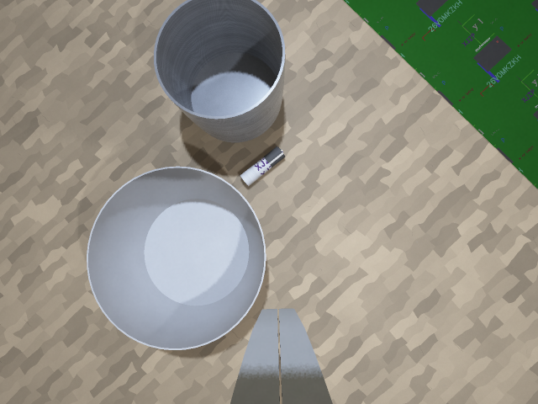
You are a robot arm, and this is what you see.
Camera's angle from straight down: 5 deg
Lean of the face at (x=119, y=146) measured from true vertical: 90 deg
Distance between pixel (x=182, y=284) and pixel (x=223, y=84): 8.5 in
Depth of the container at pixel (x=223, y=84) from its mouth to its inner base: 3.7 in
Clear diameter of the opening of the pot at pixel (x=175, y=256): 6.0 in
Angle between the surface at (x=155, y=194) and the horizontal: 71 deg
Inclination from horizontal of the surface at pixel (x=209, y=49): 86 deg
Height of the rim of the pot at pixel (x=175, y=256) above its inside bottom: 2.8 in
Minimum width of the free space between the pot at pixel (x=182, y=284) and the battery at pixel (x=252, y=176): 1.0 in
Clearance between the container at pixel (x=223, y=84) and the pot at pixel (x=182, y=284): 1.6 in
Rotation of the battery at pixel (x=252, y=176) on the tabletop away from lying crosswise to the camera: 39 deg
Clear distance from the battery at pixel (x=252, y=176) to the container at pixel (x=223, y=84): 0.8 in
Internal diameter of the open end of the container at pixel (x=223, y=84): 4.1 in
